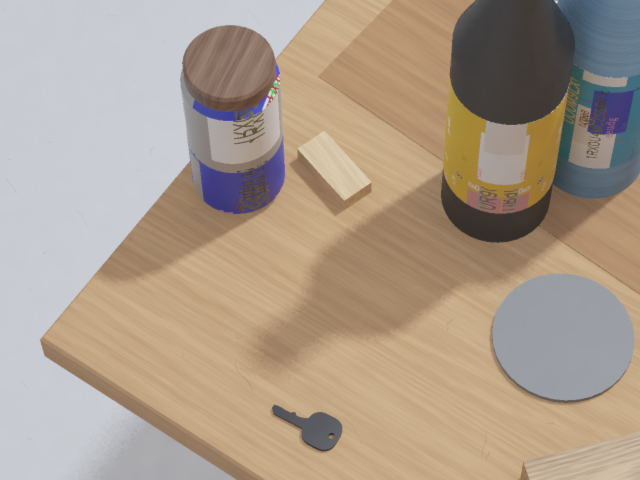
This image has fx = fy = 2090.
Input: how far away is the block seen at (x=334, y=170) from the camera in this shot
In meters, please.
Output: 1.45 m
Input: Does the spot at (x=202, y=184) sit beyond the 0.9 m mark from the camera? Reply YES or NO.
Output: YES
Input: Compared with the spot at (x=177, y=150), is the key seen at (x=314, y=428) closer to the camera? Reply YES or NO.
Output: YES
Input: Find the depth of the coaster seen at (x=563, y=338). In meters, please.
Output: 1.40 m
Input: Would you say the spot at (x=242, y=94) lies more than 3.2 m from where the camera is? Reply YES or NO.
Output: NO
